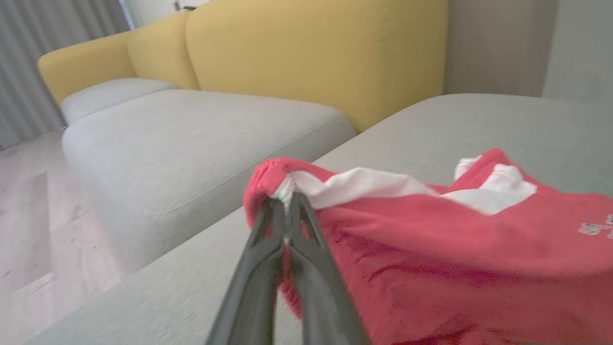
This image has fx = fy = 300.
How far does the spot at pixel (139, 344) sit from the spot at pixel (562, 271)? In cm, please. 28.1 cm
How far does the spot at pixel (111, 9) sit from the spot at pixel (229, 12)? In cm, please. 262.0 cm
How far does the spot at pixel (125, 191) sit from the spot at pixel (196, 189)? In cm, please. 16.5 cm
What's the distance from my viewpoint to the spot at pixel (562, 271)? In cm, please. 14.0 cm
